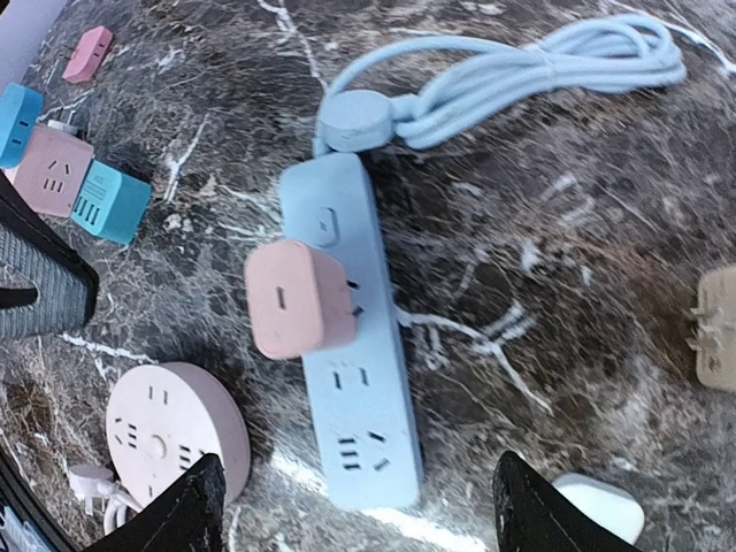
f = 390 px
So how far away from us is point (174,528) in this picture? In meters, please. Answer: 0.063 m
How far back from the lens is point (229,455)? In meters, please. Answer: 0.190 m
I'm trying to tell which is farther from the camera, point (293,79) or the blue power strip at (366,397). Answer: Point (293,79)
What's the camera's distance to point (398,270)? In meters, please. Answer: 0.201 m
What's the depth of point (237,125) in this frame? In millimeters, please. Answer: 244 mm
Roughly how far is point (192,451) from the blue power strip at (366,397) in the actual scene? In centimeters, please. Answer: 10.6 cm
